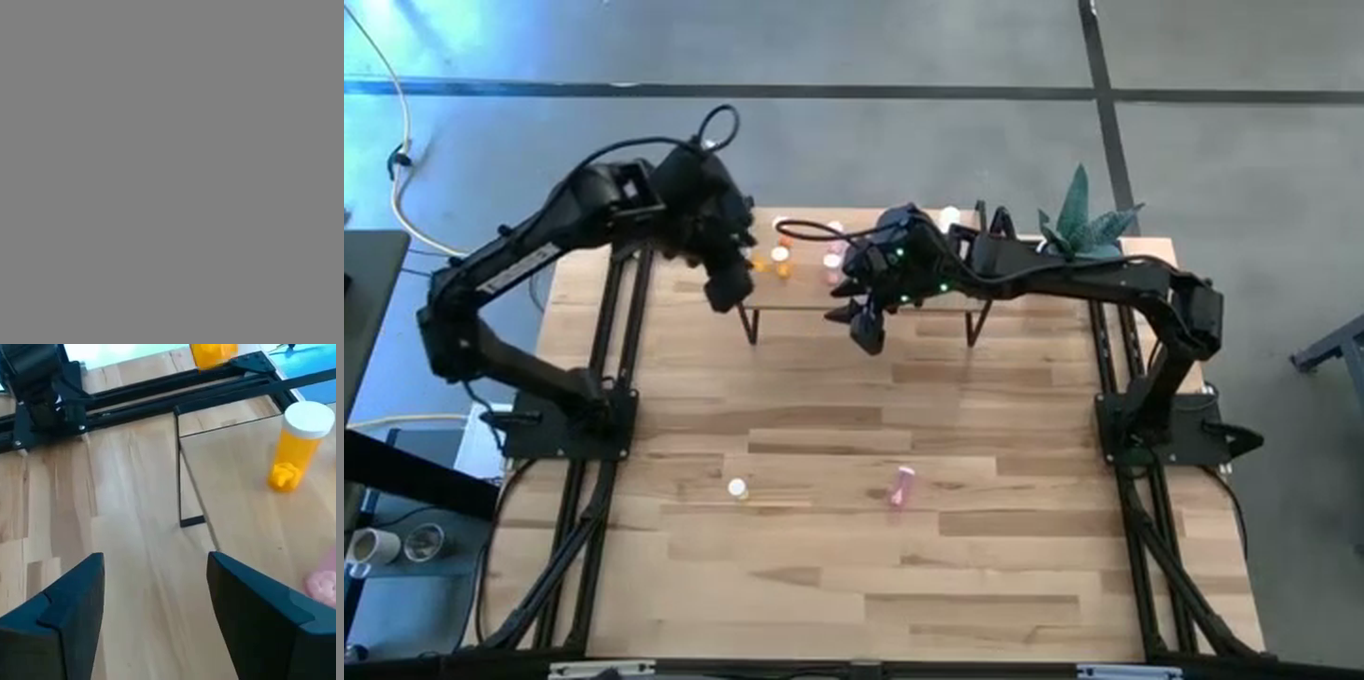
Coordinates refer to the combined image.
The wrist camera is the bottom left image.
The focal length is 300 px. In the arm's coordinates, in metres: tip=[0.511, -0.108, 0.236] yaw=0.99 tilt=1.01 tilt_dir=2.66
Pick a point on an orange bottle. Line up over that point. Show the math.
Orange bottle: pixel (296, 441)
Where the gripper would land: (180, 673)
Gap right in the image ≈ 0.085 m
Gap up in the image ≈ 0.095 m
Image right, in the arm's axes = (cos(yaw), sin(yaw)) = (cos(0.99), sin(0.99)) = (0.549, 0.836)
Image up, in the arm's axes = (-sin(yaw), cos(yaw)) = (-0.836, 0.549)
Move = gap right · image right + gap up · image up = 0.085 · (0.549, 0.836) + 0.095 · (-0.836, 0.549) = (-0.033, 0.123) m
Goal = tip + move = (0.511, -0.108) + (-0.033, 0.123) = (0.478, 0.015) m
Length of the move = √((-0.033)² + 0.123²) = 0.127 m
Lined up before the move (within 0.02 m)? 0.127 ≥ 0.02, so no
